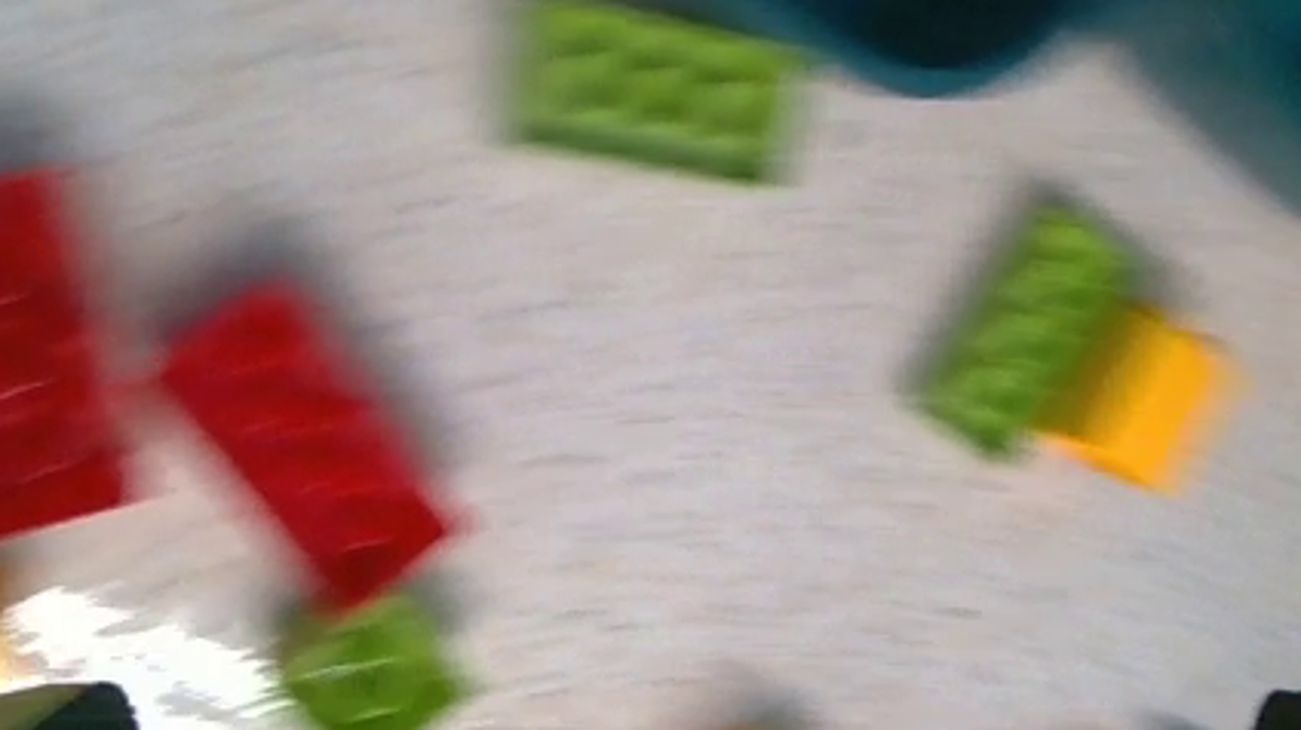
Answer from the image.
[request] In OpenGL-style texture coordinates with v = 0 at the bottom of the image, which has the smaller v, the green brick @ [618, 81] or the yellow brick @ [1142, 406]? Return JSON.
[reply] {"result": "the yellow brick"}
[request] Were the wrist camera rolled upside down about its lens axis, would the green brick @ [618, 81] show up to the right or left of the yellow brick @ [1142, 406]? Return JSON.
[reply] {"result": "right"}
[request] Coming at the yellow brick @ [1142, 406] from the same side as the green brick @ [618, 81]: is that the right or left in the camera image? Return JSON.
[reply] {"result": "left"}
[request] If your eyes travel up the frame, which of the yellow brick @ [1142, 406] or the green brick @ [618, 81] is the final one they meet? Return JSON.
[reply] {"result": "the green brick"}
